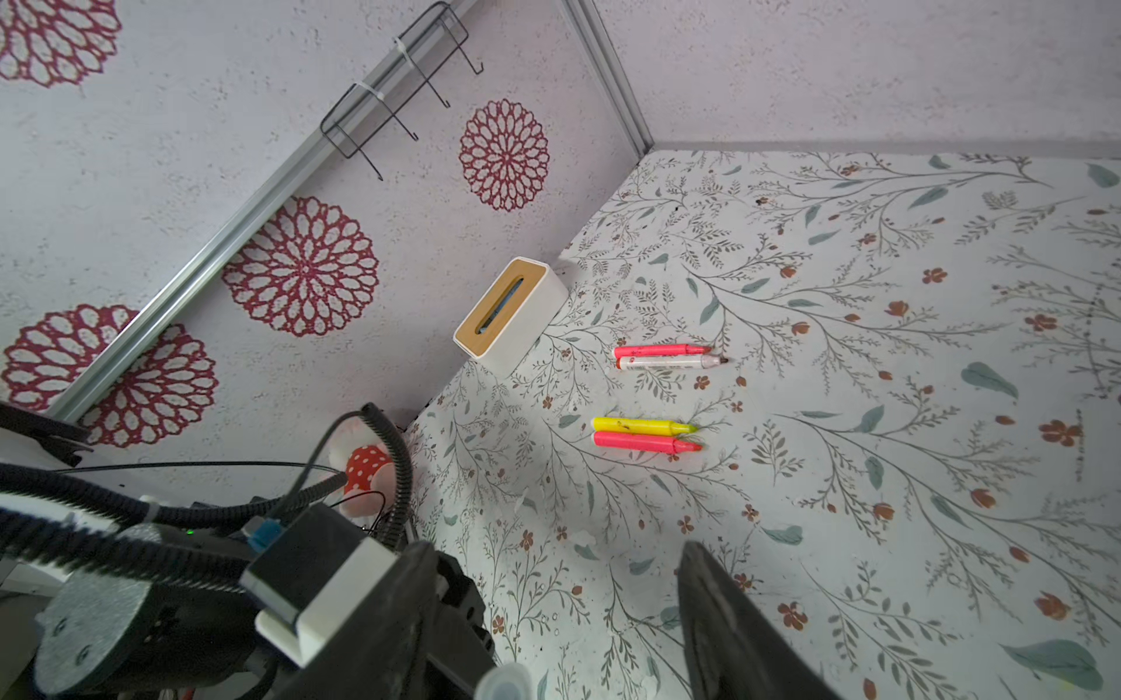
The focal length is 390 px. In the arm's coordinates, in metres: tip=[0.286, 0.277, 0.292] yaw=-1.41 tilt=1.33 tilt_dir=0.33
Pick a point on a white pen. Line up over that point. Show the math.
White pen: at (686, 360)
Going straight down, the gripper lands at: (795, 694)
Error right in the image ≈ 0.003 m
Error up in the image ≈ 0.261 m
Image right, in the arm's axes = (cos(yaw), sin(yaw)) = (cos(-1.41), sin(-1.41)) = (0.160, -0.987)
Image up, in the arm's axes = (-sin(yaw), cos(yaw)) = (0.987, 0.160)
Move = error right · image right + error up · image up = 0.003 · (0.160, -0.987) + 0.261 · (0.987, 0.160) = (0.258, 0.039) m
Goal = tip + move = (0.286, 0.277) + (0.258, 0.039) = (0.544, 0.316) m
Length of the move = √(0.258² + 0.039²) = 0.261 m
Lined up before the move (within 0.02 m)? 0.261 ≥ 0.02, so no
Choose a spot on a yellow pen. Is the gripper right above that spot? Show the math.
Yellow pen: at (632, 426)
Going straight down, the gripper lands at: (795, 694)
Error right in the image ≈ -0.071 m
Error up in the image ≈ 0.210 m
Image right, in the arm's axes = (cos(yaw), sin(yaw)) = (cos(-1.41), sin(-1.41)) = (0.160, -0.987)
Image up, in the arm's axes = (-sin(yaw), cos(yaw)) = (0.987, 0.160)
Move = error right · image right + error up · image up = -0.071 · (0.160, -0.987) + 0.210 · (0.987, 0.160) = (0.196, 0.104) m
Goal = tip + move = (0.286, 0.277) + (0.196, 0.104) = (0.482, 0.381) m
Length of the move = √(0.196² + 0.104²) = 0.222 m
Lined up (within 0.02 m)? 0.222 ≥ 0.02, so no
